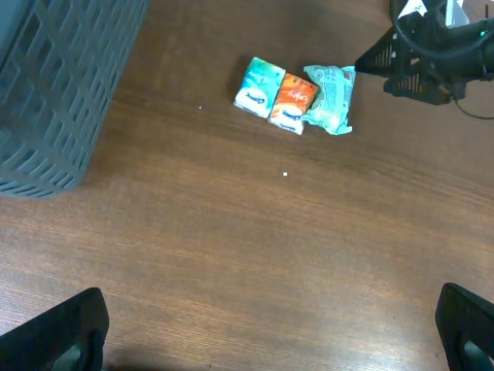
The arm's lateral step to align the jaws with the packet near (297, 92) is 3.2 cm right.
The fingertips would come level with the packet near (297, 92) after a forward move of 40.8 cm.
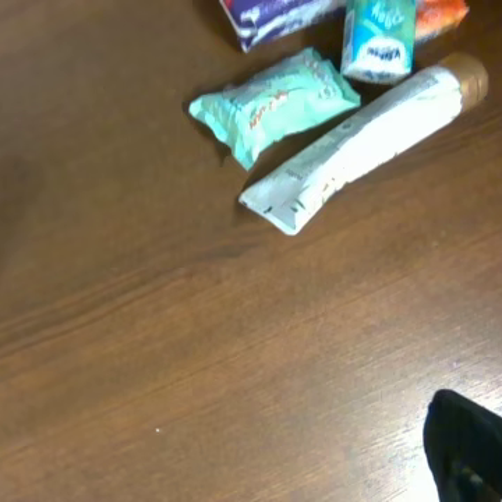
The arm's lateral step to align the jaws with the packet near (296, 95) is 8.5 cm right.
The fingertips would come level with the tube near (445, 89) after a forward move of 30.2 cm.
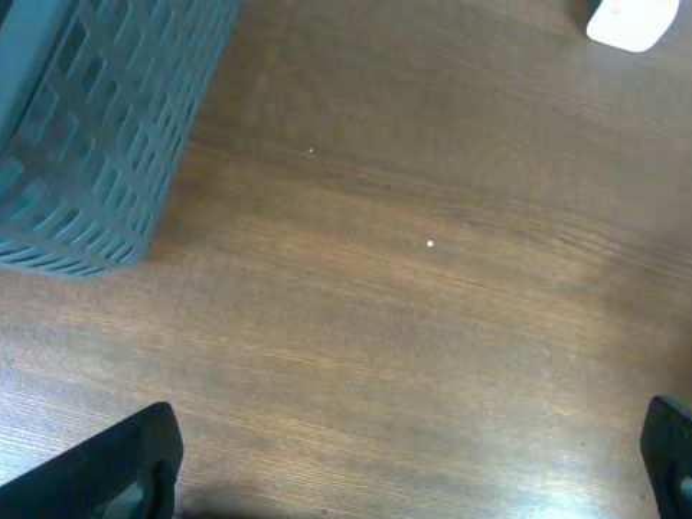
The arm's lateral step to align the jaws with the basket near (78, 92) is 17.3 cm left.
The fingertips would come level with the basket after a forward move of 18.1 cm.
